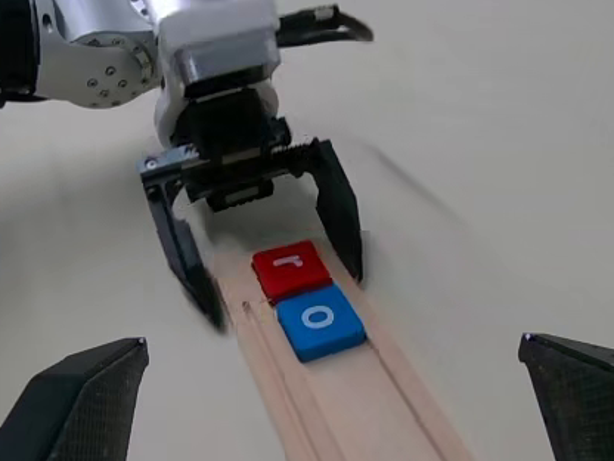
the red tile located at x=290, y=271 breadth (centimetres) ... 3
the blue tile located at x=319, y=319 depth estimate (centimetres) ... 26
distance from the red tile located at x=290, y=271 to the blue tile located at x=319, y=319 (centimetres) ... 3
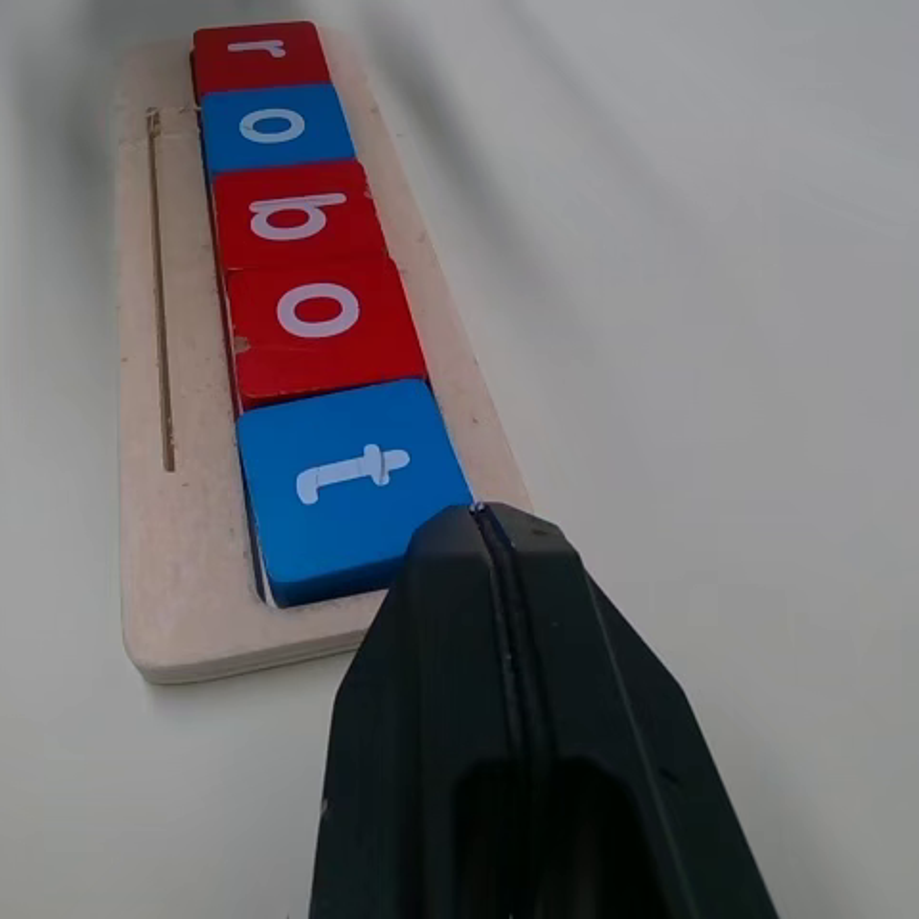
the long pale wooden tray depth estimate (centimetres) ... 11
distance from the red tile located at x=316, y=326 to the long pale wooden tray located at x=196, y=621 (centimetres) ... 5
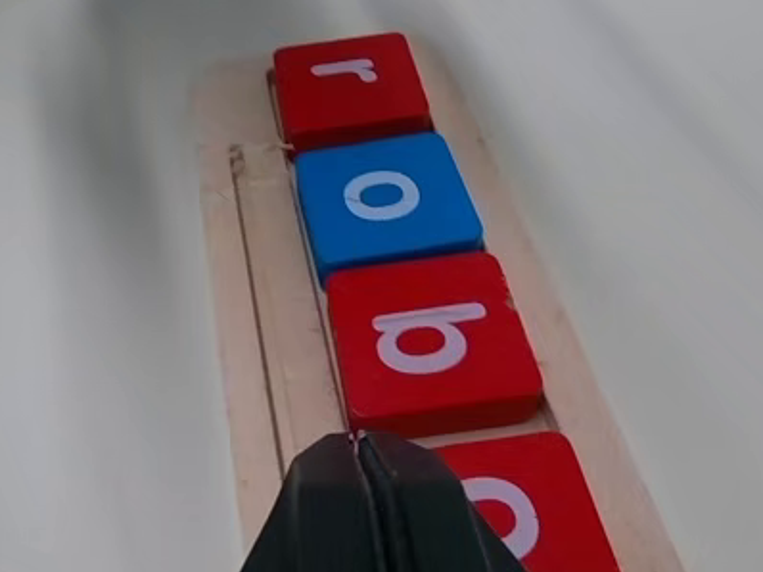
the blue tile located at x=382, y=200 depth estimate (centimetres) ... 14
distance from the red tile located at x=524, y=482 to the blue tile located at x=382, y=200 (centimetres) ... 6
